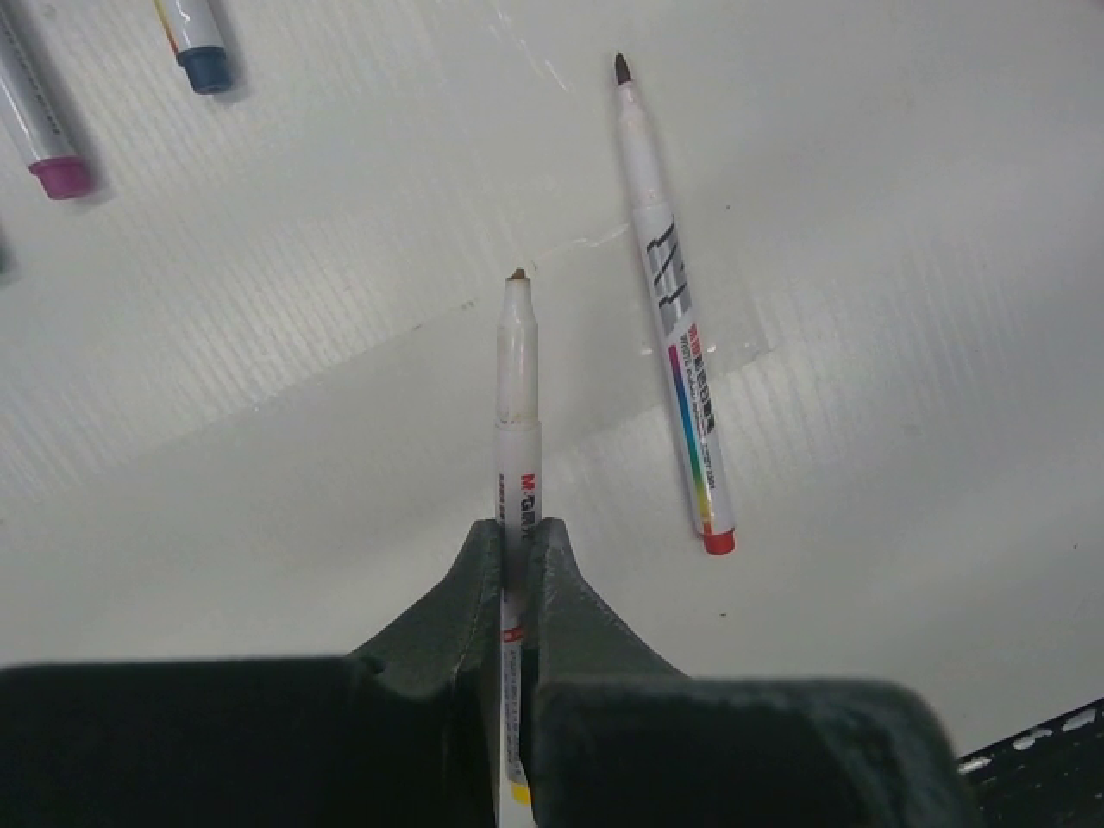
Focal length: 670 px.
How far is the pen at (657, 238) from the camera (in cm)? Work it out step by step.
Real span: about 13.5 cm
Opposite edges: (621, 55), (721, 554)
Apparent span = sqrt((721 - 621)^2 + (554 - 55)^2) = 509 px
Distance = focal length * real span / apparent span = 670 * 13.5 / 509 = 17.8 cm
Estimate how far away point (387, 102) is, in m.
0.161
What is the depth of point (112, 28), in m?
0.152
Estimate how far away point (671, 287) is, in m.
0.174
